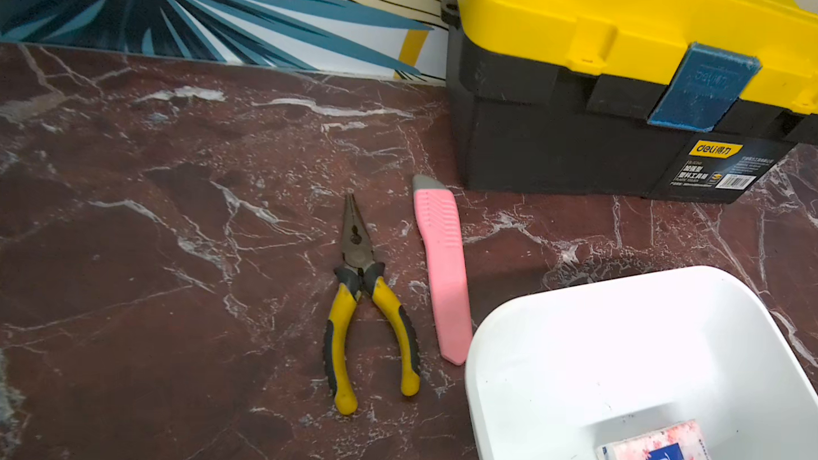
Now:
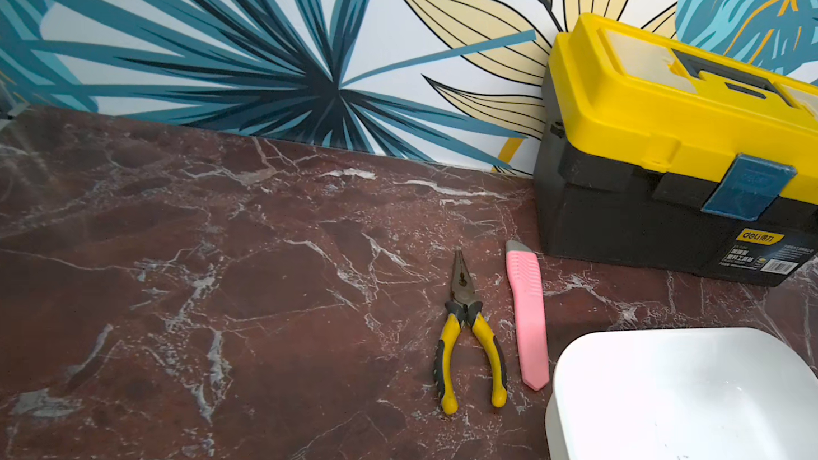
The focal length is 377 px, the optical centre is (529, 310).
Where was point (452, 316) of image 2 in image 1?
[342, 287]
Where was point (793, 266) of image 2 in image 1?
[750, 179]
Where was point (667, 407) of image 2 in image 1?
[611, 362]
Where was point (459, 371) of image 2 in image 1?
[360, 355]
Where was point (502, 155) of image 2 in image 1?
[404, 55]
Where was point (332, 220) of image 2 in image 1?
[164, 166]
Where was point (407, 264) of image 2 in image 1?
[280, 220]
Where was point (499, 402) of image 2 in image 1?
[410, 390]
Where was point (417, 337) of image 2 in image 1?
[300, 318]
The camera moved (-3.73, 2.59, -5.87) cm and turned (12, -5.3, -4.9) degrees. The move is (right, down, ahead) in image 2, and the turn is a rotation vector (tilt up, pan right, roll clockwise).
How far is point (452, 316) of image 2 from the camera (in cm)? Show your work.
In image 1: (342, 287)
Lens distortion: small
With the camera's turn undone = (342, 287) rotated by (-12, 5.3, 4.9) degrees = (382, 352)
Parallax in x = 382 - 452 = -70 px
Pixels from centre = 382 - 529 = -147 px
Depth = (focal length * move right - pixels from centre * move ahead) / parallax = (377 * (-3.73) - (-147) * (-5.87)) / (-70) = (-1406.21 - 862.89) / (-70) = -2269.1 / (-70) = 32.4 cm
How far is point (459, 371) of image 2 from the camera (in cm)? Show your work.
In image 1: (360, 355)
Lens distortion: small
With the camera's turn undone = (360, 355) rotated by (-12, 5.3, 4.9) degrees = (388, 421)
Parallax in x = 388 - 459 = -71 px
Pixels from centre = 388 - 529 = -141 px
Depth = (focal length * move right - pixels from centre * move ahead) / parallax = (377 * (-3.73) - (-141) * (-5.87)) / (-71) = (-1406.21 - 827.67) / (-71) = -2233.88 / (-71) = 31.5 cm
